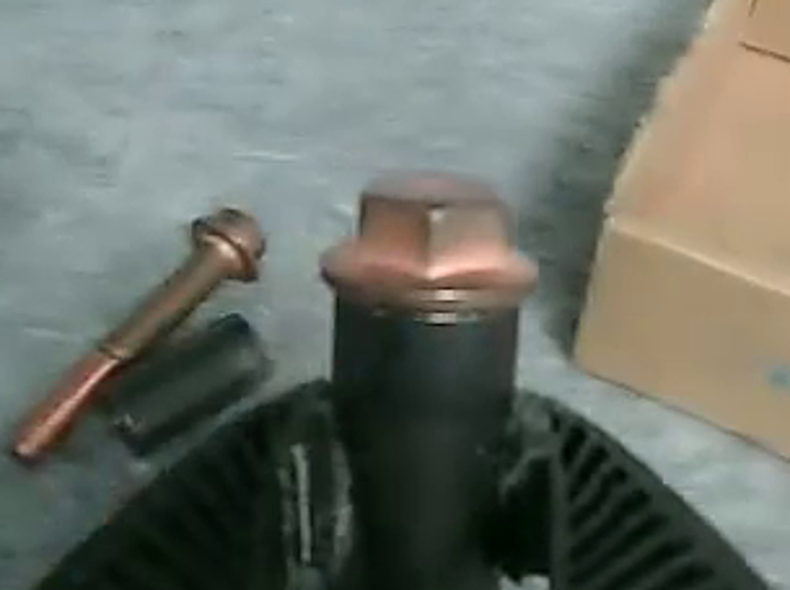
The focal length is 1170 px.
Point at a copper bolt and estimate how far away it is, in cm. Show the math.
Pixel: (229, 244)
Edge pixels: (24, 418), (256, 223)
Span in pixels = √((256 − 24)² + (418 − 223)²) = 303 px
True span ≈ 6.7 cm
Depth = focal length × true span / span in pixels = 1170 × 6.7 / 303 = 25.9 cm
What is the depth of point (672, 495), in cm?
10.6
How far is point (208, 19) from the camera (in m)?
0.356
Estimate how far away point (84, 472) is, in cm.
24.2
